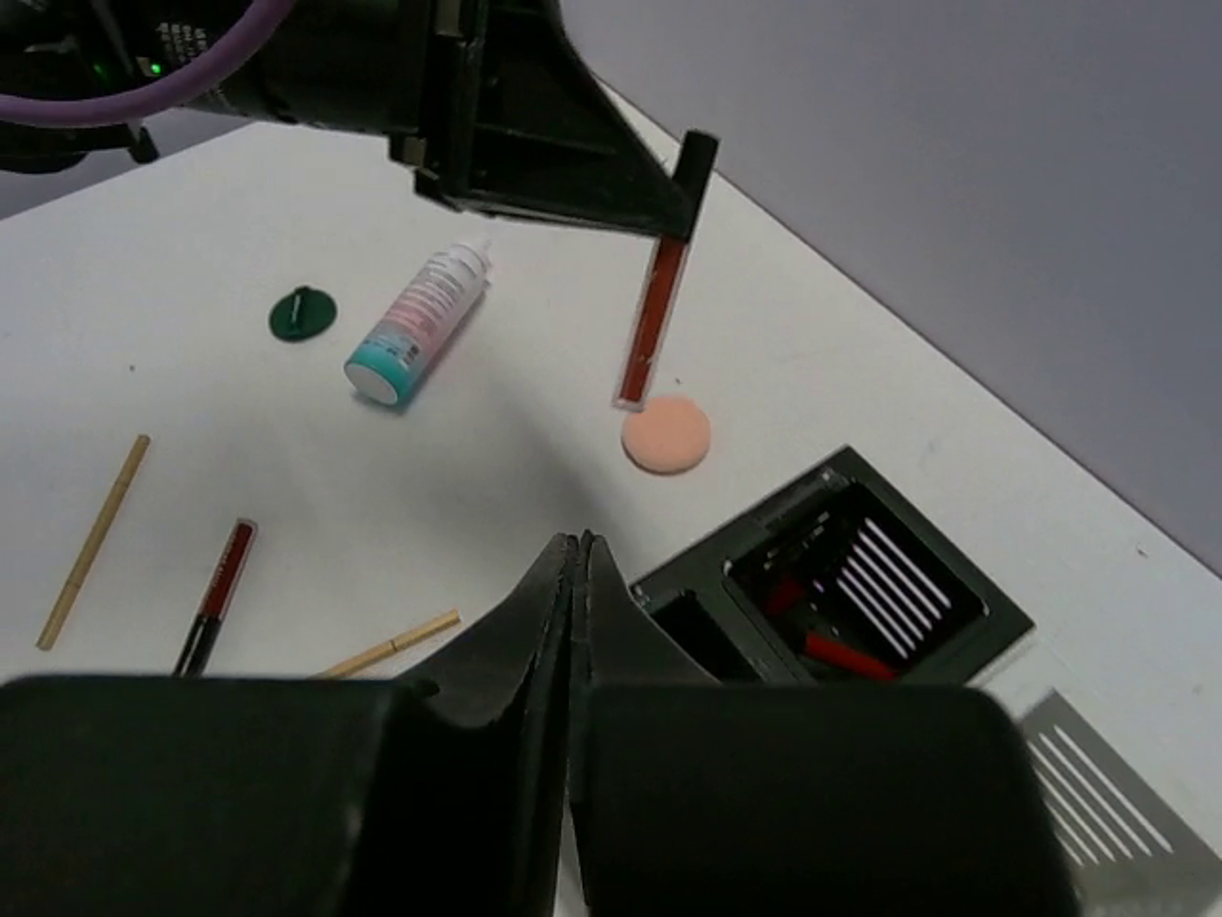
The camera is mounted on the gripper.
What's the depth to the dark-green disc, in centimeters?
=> approx. 57.3cm
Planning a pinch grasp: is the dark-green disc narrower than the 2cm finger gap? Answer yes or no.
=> no
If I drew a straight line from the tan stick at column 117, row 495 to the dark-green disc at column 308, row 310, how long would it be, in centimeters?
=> approx. 18.7cm
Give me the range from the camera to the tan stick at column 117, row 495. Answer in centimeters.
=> approx. 49.3cm
